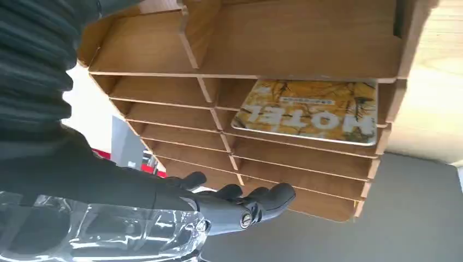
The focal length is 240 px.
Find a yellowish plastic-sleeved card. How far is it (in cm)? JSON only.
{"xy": [319, 110], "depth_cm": 8.9}
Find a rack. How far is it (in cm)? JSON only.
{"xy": [177, 57], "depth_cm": 13.6}
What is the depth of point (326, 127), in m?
0.082
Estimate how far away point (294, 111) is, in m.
0.091
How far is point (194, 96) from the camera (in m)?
0.152
